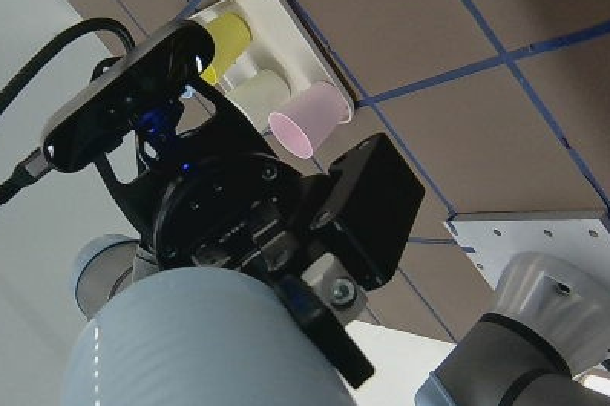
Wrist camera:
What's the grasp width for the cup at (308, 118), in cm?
6.5 cm
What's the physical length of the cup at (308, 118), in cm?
10.3 cm
